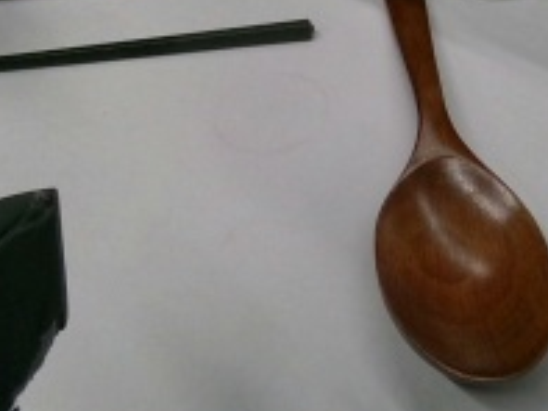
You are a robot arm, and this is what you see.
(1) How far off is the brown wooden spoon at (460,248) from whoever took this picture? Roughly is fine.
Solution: 0.14 m
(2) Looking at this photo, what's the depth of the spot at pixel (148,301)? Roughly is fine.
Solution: 0.16 m
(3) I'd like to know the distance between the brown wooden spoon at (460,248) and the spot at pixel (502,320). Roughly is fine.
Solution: 0.02 m
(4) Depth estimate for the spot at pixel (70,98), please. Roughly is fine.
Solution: 0.22 m
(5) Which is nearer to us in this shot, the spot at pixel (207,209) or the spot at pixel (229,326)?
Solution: the spot at pixel (229,326)
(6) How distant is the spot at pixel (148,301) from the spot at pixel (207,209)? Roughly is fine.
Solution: 0.03 m
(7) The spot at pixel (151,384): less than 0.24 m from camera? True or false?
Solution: true
